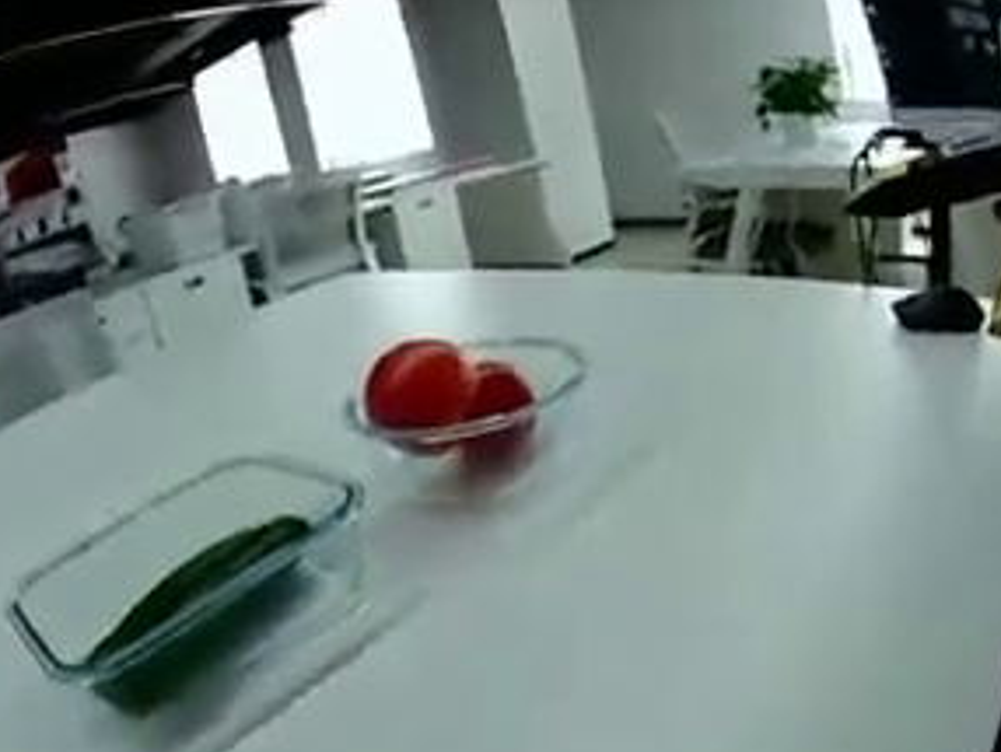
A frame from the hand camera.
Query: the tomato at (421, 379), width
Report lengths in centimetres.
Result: 6.6 centimetres
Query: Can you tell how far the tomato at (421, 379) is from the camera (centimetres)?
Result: 45.3 centimetres from the camera.
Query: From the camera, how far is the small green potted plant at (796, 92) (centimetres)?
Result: Its depth is about 226.4 centimetres.
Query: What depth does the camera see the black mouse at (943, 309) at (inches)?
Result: About 21.8 inches.
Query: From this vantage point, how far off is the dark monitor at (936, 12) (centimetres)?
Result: 63.1 centimetres from the camera.
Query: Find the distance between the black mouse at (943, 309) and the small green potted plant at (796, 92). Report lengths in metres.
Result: roughly 2.335 metres
